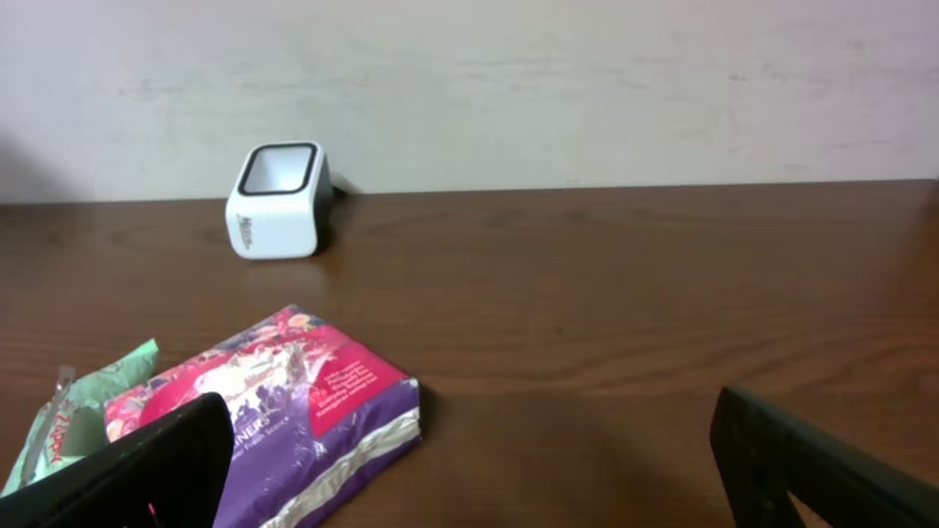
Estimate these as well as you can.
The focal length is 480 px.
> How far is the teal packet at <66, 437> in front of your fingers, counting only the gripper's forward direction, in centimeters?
11.3 cm
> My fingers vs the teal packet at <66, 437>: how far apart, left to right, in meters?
left 0.209 m
